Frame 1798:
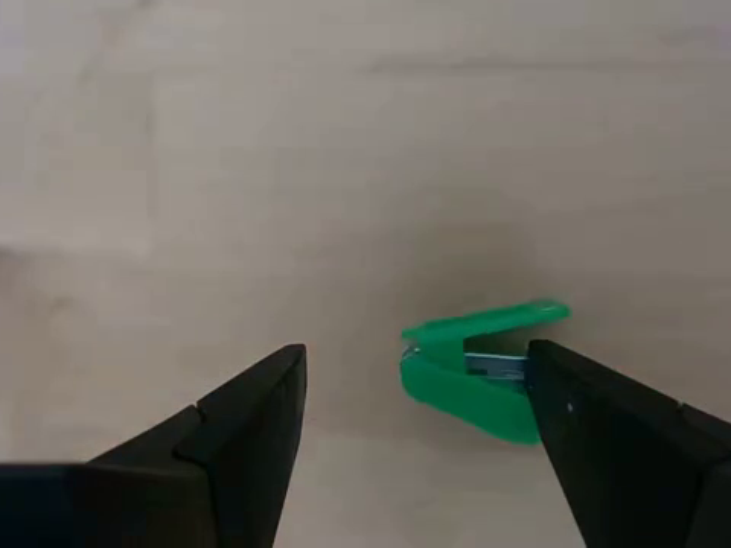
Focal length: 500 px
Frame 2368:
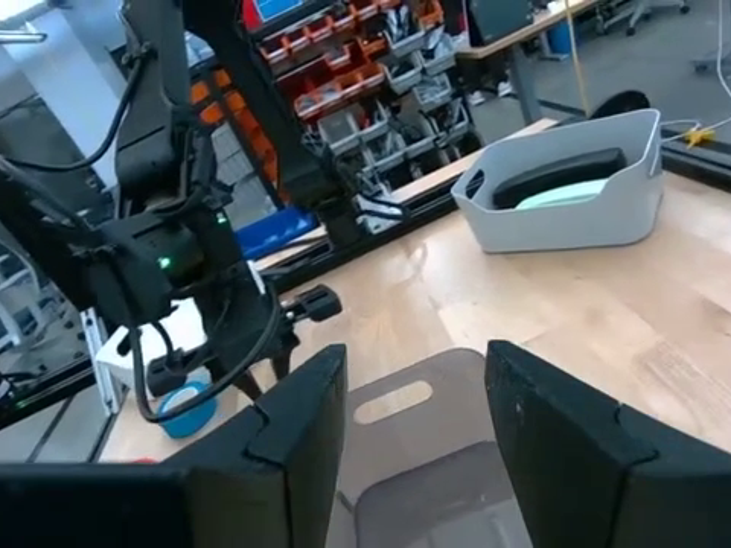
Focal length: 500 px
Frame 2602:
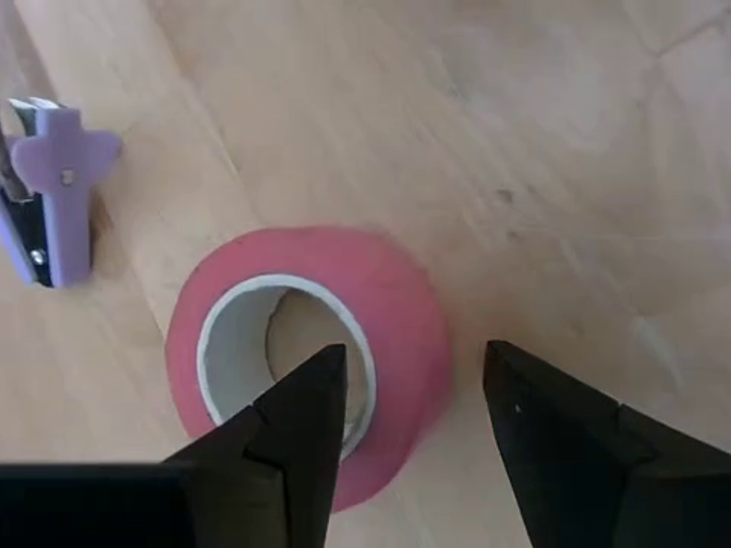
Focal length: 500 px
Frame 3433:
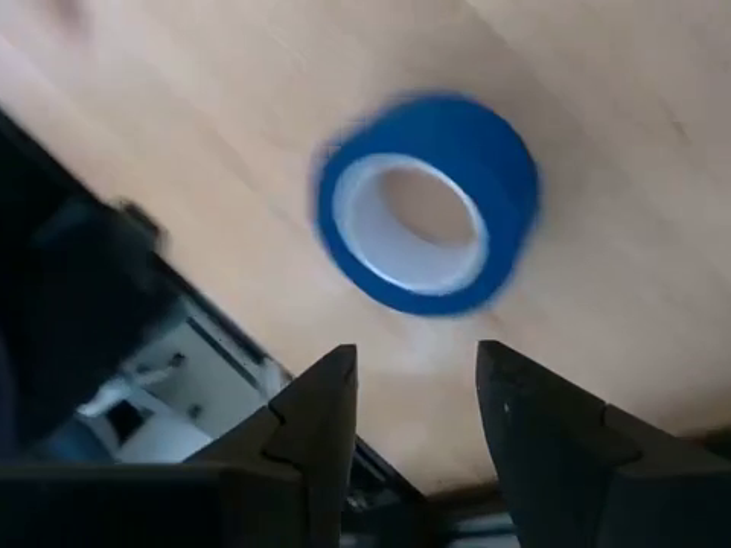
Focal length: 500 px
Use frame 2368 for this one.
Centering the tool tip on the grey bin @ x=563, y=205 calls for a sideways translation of 18 cm right.
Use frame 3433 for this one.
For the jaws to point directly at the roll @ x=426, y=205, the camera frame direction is up.
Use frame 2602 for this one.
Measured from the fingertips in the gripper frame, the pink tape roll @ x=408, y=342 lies 0 cm left, 1 cm up and 1 cm back.
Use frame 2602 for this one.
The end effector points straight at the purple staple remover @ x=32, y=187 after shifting 10 cm left and 3 cm up.
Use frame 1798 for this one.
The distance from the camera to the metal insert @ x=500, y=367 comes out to 12 cm.
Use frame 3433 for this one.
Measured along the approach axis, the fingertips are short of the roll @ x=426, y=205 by 6 cm.
